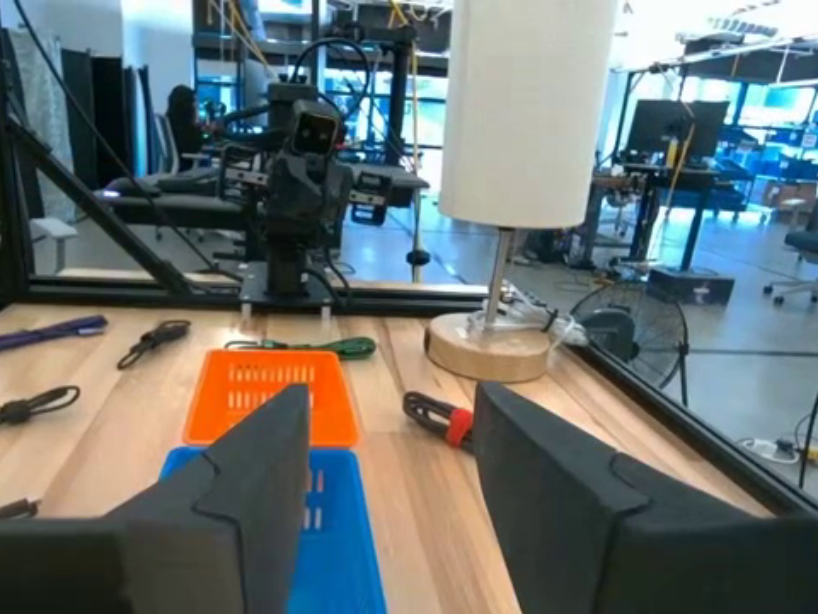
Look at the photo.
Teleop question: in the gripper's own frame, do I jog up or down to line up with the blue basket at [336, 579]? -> Down
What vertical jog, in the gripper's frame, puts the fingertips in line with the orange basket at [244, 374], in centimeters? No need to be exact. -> Down by 16 cm
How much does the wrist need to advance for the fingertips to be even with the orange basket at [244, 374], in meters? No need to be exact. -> 0.33 m
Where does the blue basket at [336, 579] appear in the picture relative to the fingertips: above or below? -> Below
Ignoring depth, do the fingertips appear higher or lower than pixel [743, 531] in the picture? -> Higher
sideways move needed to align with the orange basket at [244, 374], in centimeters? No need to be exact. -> Left by 10 cm
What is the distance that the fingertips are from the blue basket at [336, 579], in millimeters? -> 209 mm
